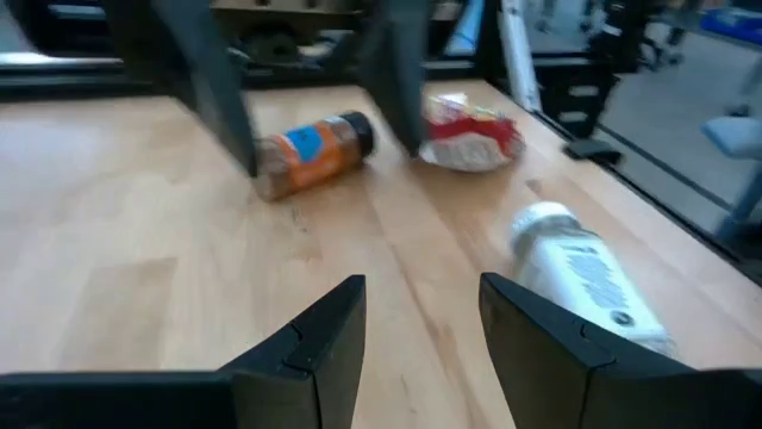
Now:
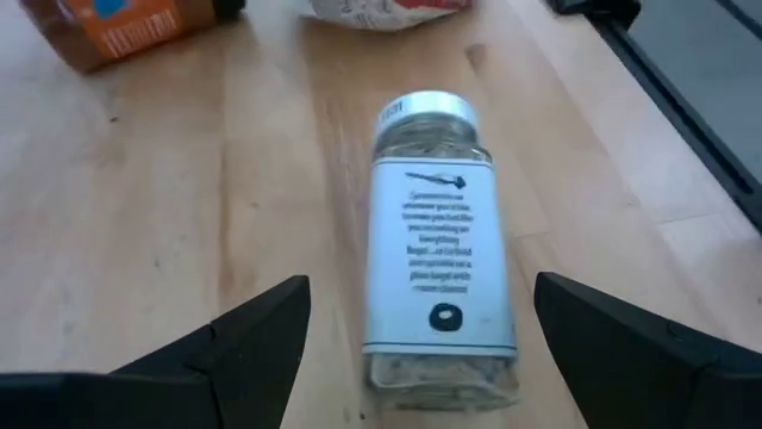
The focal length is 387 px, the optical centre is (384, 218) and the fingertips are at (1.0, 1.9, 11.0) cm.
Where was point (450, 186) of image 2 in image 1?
[587, 252]
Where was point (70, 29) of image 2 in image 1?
[283, 171]
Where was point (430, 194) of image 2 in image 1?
[578, 257]
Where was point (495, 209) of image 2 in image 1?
[618, 264]
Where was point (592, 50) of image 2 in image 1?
[605, 181]
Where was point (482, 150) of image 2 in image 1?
[592, 233]
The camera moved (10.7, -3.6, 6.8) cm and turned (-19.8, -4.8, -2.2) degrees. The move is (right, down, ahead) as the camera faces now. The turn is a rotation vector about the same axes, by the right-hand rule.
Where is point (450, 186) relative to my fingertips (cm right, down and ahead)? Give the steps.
Same point in image 1: (587, 252)
Lens distortion: small
Corrected for the turn = (587, 252) rotated by (19.8, 4.8, 2.2) degrees = (638, 123)
Parallax in x = 638 - 450 = 188 px
Pixels from centre = 638 - 384 = 254 px
Depth = (focal length × move right - pixels from centre × move ahead) / parallax = (387 × 10.7 - 254 × 6.8) / 188 = (4140.9 - 1727.2) / 188 = 2413.7 / 188 = 12.8 cm
Right of the camera = (x - centre x) × depth / focal length = (450 - 384) × 12.8 / 387 = 2.2 cm
Down from the camera = (y - centre y) × depth / focal length = (186 - 218) × 12.8 / 387 = -1.1 cm
Offset = (right, down, depth) - fingertips = (2.2, -1.1, 12.8) - (1.0, 1.9, 11.0) = (1.2, -3.0, 1.8) cm
Between the fingers? no
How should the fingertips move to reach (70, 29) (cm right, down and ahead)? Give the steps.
Same point in image 1: (283, 171)
Lens distortion: small
Corrected for the turn = (283, 171) rotated by (19.8, 4.8, 2.2) degrees = (313, 22)
Parallax in x = 313 - 70 = 243 px
Pixels from centre = 313 - 384 = -71 px
Depth = (focal length × move right - pixels from centre × move ahead) / parallax = (387 × 10.7 - (-71) × 6.8) / 243 = (4140.9 - (-482.8)) / 243 = 4623.7 / 243 = 19.0 cm
Right of the camera ≈ -15.6 cm
Down from the camera ≈ -9.4 cm
Offset = (right, down, depth) - fingertips = (-15.6, -9.4, 19.0) - (1.0, 1.9, 11.0) = (-16.6, -11.3, 8.0) cm
Between the fingers? no
